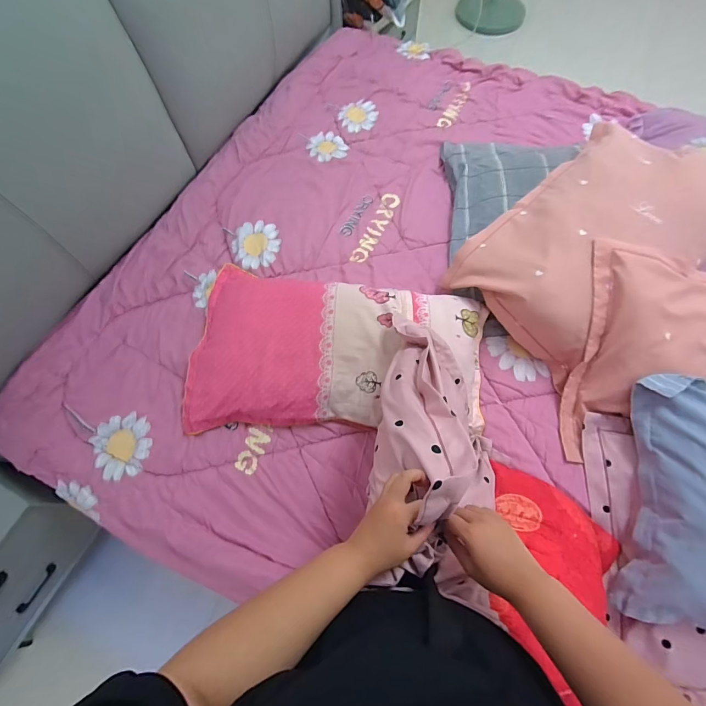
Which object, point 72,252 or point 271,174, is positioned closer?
point 72,252

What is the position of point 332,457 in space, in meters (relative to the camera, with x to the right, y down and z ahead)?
(-0.045, 0.228, 0.797)

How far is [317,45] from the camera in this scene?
1.311 meters

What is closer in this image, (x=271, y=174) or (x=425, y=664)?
(x=425, y=664)

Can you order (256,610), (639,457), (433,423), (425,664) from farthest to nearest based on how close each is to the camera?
(639,457) → (433,423) → (256,610) → (425,664)

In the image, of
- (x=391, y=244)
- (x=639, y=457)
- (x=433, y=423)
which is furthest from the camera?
(x=391, y=244)

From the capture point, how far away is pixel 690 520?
602mm

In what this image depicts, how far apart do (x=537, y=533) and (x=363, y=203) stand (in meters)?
0.890

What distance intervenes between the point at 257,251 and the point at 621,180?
866 millimetres

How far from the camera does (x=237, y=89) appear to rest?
109.8 centimetres

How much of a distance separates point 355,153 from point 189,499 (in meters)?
1.046

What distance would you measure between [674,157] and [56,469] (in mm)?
1494

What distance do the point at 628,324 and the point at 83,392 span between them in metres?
1.191

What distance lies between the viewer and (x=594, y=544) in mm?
638

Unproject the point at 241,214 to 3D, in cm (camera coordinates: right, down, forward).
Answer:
(-31.5, -39.1, 102.7)

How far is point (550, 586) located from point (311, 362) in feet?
1.784

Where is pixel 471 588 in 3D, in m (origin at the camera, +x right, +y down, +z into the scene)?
(0.150, 0.300, 0.463)

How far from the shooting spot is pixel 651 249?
74.1cm

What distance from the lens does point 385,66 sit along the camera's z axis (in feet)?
4.117

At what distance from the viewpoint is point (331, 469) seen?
784 mm

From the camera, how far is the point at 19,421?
82.7 centimetres

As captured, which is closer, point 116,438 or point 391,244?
point 116,438

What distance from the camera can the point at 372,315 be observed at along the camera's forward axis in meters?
0.792
